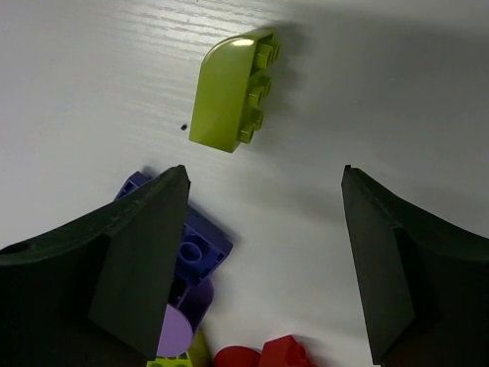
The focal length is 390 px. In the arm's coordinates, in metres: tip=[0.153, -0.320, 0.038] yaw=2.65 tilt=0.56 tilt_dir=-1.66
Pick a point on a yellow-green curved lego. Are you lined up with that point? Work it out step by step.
Yellow-green curved lego: at (234, 91)
Spot straight below the gripper: (285, 143)
Error right in the picture ≈ -0.013 m
Error up in the picture ≈ 0.033 m
Picture right, in the arm's axes = (cos(yaw), sin(yaw)) = (cos(2.65), sin(2.65)) = (-0.882, 0.472)
Picture up, in the arm's axes = (-sin(yaw), cos(yaw)) = (-0.472, -0.882)
Move = error right × picture right + error up × picture up = -0.013 × (-0.882, 0.472) + 0.033 × (-0.472, -0.882) = (-0.004, -0.035) m
New position = tip + move = (0.153, -0.320) + (-0.004, -0.035) = (0.149, -0.355) m
Length of the move = √((-0.004)² + (-0.035)²) = 0.035 m
Lined up (within 0.02 m)? 0.035 ≥ 0.02, so no
